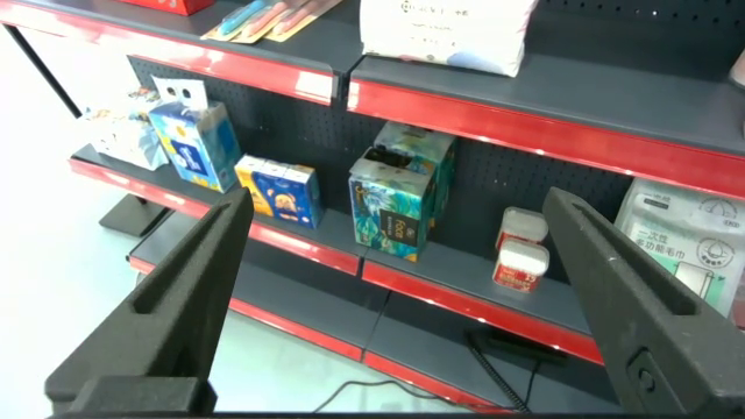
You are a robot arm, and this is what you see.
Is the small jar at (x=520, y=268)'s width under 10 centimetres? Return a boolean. True
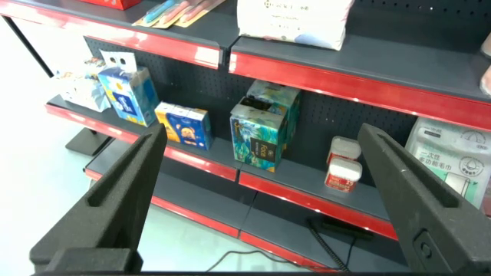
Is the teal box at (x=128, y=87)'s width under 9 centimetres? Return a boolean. False
